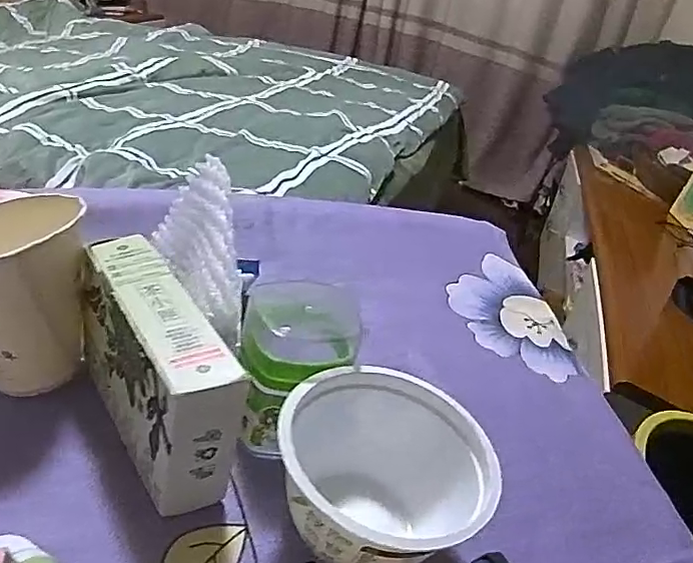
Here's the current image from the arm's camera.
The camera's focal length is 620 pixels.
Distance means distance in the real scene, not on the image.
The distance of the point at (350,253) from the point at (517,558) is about two hundred sixty-two millimetres.
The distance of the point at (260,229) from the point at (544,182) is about two thousand seven hundred eighty-five millimetres.
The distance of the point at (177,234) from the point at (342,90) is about one thousand five hundred forty-five millimetres.
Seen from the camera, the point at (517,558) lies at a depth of two hundred seventy-one millimetres.
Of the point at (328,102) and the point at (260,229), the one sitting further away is the point at (328,102).
